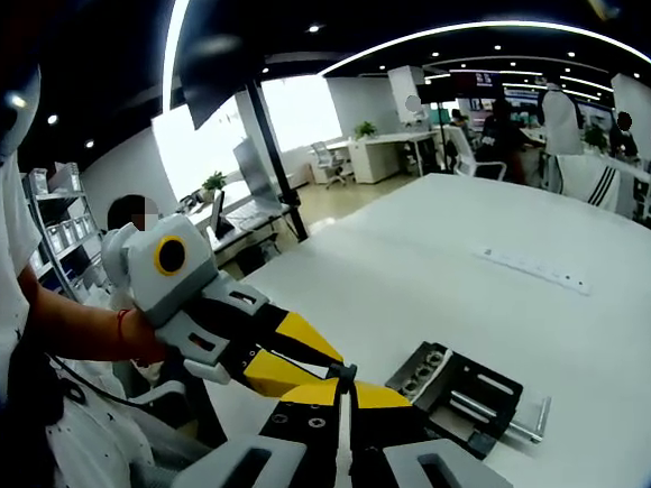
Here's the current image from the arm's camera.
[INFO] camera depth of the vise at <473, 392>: 7 in.
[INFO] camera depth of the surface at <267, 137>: 30 in.
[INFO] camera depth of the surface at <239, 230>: 27 in.
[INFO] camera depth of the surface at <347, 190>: 151 in.
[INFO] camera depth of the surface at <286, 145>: 172 in.
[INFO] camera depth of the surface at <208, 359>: 5 in.
